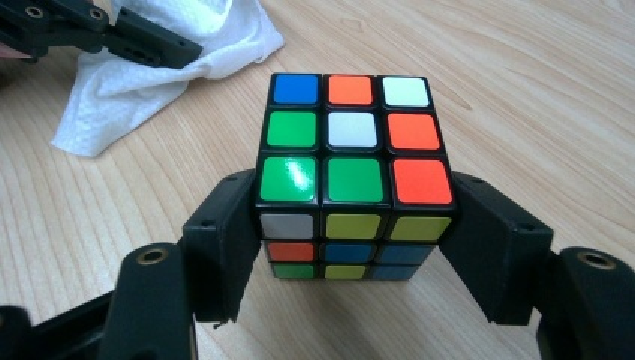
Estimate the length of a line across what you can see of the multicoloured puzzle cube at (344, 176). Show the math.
Actual span ≈ 4.7 cm
Endpoints: (256, 176), (450, 176)
Span in the image = 450 - 256 = 194 px
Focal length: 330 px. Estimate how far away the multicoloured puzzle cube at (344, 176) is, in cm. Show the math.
Distance from the camera = focal length · actual span / span in the image = 330 · 4.7 / 194 = 8.0 cm
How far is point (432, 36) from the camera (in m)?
0.220
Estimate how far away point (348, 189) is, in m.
0.077
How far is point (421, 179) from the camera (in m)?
0.079
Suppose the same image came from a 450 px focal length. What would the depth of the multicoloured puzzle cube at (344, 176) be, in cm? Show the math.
Distance from the camera = focal length · actual span / span in the image = 450 · 4.7 / 194 = 10.9 cm
